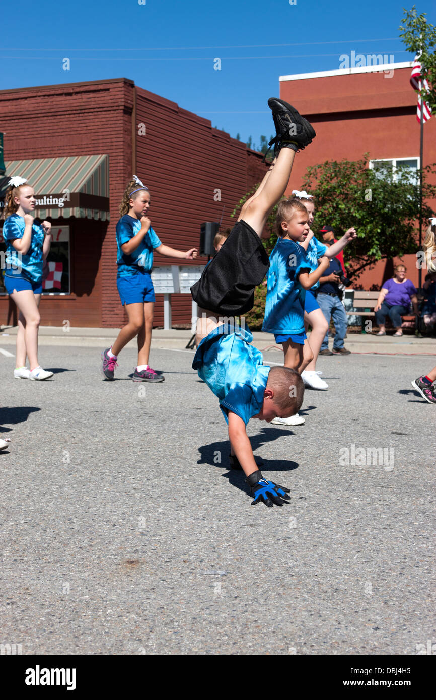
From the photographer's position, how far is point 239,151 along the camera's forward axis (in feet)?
85.5

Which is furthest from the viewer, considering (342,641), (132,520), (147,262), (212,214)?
(212,214)

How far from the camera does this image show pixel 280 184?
3807mm

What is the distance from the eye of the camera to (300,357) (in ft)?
20.1

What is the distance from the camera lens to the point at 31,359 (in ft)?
27.4

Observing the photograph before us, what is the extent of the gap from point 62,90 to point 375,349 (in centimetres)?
1174

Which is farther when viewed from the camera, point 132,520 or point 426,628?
point 132,520

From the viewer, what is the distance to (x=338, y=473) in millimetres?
4523

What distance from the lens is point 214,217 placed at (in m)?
24.7

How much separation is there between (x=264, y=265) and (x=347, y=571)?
5.60 feet

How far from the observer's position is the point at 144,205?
7.88 metres

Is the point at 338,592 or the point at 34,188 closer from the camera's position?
the point at 338,592

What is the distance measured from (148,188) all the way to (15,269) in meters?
12.9

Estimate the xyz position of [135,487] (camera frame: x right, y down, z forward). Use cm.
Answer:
(-47, 78, 418)

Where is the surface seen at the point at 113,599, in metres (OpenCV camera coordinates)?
(-0.38, 0.91, 2.72)

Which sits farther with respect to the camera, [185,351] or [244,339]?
[185,351]

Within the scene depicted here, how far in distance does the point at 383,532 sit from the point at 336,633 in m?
1.07

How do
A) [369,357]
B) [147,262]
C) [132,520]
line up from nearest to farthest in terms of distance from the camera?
1. [132,520]
2. [147,262]
3. [369,357]

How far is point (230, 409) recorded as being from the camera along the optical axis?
399 cm

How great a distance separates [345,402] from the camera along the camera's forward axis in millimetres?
7215

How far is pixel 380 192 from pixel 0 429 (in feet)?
43.8

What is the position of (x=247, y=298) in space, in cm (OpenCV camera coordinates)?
(16, -27, 398)

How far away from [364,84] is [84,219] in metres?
8.89
